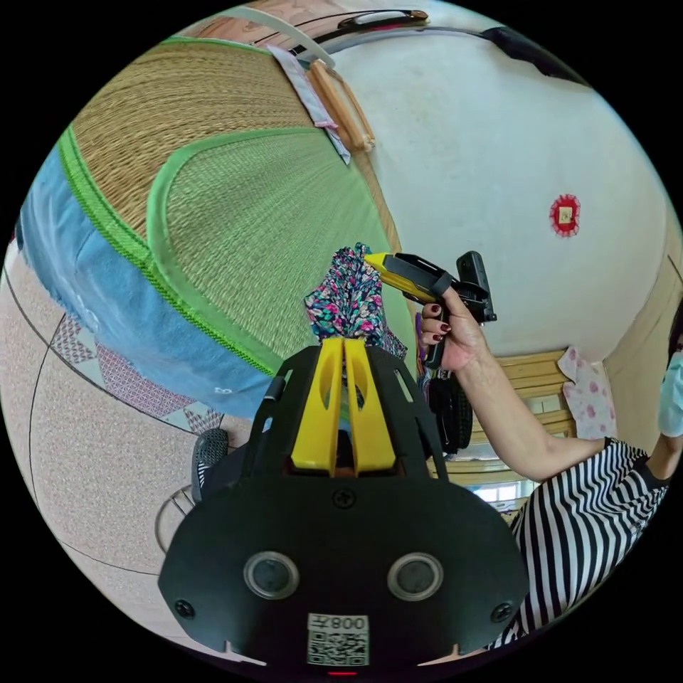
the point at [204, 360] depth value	16.3 centimetres
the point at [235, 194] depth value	15.8 centimetres
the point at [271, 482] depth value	5.0 centimetres
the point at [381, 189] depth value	82.9 centimetres
